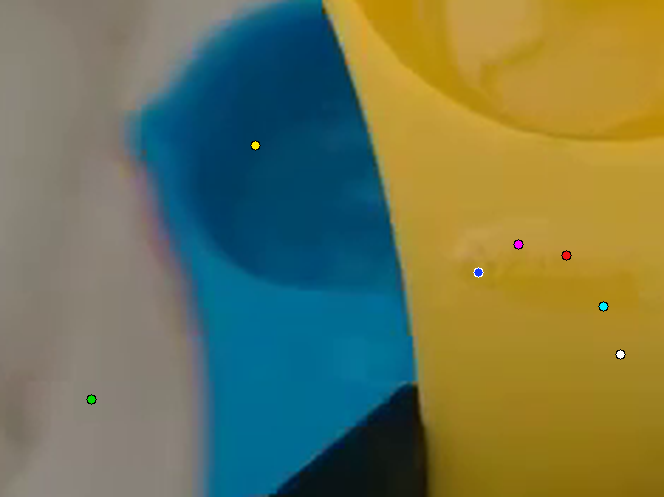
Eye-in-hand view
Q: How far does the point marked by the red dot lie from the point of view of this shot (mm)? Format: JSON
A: {"answer_mm": 83}
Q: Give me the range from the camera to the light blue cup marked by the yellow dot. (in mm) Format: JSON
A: {"answer_mm": 208}
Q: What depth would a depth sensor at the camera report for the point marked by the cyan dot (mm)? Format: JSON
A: {"answer_mm": 84}
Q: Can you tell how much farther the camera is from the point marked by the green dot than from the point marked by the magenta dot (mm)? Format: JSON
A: {"answer_mm": 150}
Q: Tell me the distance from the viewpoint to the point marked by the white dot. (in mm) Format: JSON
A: {"answer_mm": 84}
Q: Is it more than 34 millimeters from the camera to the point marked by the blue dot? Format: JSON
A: {"answer": true}
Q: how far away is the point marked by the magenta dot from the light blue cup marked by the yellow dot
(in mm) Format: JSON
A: {"answer_mm": 130}
